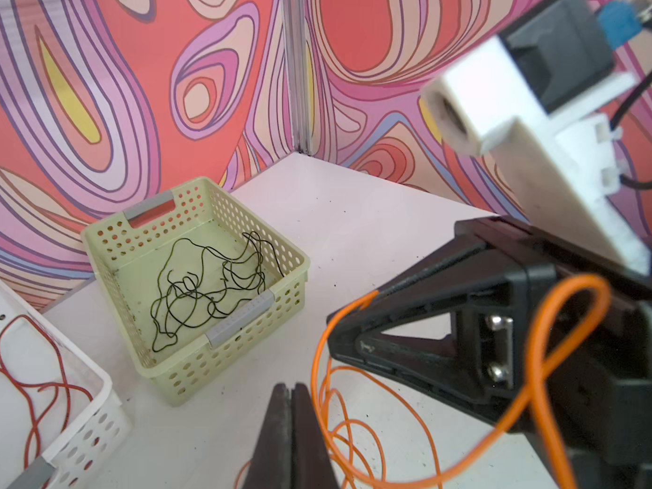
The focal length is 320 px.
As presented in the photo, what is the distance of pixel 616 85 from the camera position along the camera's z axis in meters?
0.108

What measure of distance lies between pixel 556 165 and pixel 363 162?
67.3 cm

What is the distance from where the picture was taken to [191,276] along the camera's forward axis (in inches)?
18.62

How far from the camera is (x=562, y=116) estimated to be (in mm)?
111

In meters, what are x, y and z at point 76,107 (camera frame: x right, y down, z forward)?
(-0.365, -0.188, 0.409)

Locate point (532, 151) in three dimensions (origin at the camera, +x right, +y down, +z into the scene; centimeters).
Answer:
(7.0, -3.1, 11.7)

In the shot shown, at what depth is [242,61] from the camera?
0.608 metres

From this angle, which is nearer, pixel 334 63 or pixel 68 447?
pixel 68 447

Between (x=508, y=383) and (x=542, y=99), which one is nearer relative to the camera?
(x=542, y=99)

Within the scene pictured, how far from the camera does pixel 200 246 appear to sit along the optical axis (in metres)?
0.488

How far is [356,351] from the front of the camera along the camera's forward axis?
0.152 meters

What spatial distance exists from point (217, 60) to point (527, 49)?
597 mm

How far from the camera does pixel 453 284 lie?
0.433ft

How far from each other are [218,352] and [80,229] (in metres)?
0.335

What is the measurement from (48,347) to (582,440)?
52.5 cm

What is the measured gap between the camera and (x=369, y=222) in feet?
1.868

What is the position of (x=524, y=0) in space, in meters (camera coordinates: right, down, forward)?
(0.270, -0.317, 0.455)

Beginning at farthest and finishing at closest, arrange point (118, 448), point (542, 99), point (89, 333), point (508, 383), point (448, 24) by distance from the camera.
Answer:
1. point (448, 24)
2. point (89, 333)
3. point (118, 448)
4. point (508, 383)
5. point (542, 99)

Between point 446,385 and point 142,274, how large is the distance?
47.9cm

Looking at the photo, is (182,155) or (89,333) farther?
(182,155)

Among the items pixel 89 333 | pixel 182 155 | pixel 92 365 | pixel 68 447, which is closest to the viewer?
pixel 68 447

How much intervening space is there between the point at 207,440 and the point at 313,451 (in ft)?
1.013

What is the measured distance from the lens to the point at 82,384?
340 mm
